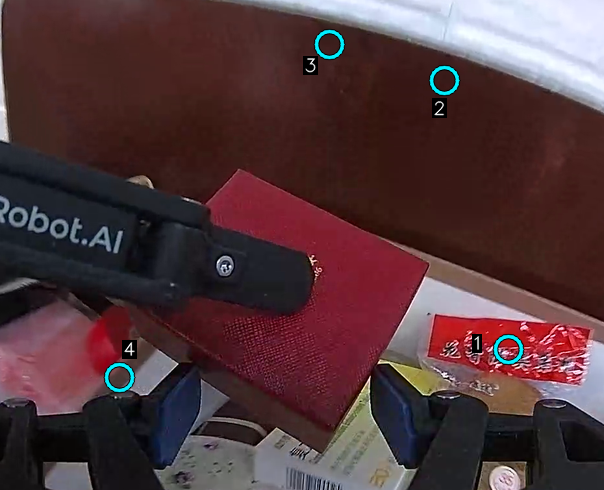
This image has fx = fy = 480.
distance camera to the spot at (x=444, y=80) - 24.2 centimetres.
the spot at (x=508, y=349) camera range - 27.1 centimetres.
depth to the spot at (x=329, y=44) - 25.8 centimetres.
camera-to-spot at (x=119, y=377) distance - 20.2 centimetres.
